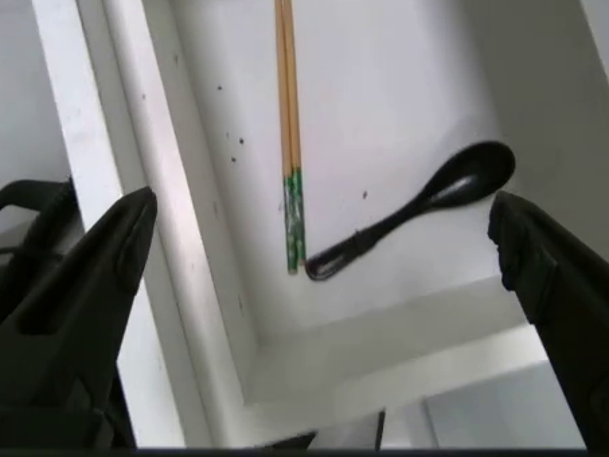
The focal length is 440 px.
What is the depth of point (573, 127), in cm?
34.0
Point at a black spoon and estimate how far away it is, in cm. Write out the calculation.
Pixel: (475, 174)
Edge pixels: (307, 259), (513, 153)
Size in pixels = sqrt((513 - 307)^2 + (259 - 153)^2) = 232 px
Actual size: about 17.4 cm
Depth = focal length * actual size / size in pixels = 440 * 17.4 / 232 = 33.0 cm
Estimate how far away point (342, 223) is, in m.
0.342
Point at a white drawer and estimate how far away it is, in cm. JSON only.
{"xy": [448, 59], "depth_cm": 34.7}
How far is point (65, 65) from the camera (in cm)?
17.2
